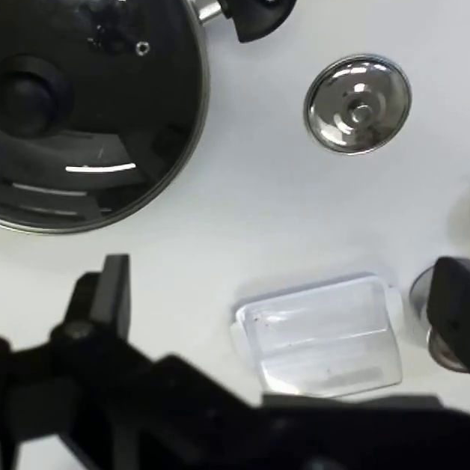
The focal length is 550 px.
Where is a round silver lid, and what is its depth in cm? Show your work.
Pixel: (358, 93)
Endpoints: (332, 65), (384, 143)
Size in the image = sqrt((384 - 332)^2 + (143 - 65)^2) = 94 px
Real size ≈ 9.1 cm
Distance = focal length * real size / size in the image = 550 * 9.1 / 94 = 53.2 cm
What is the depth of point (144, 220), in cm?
58.3
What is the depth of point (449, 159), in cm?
52.5
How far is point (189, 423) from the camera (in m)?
0.084
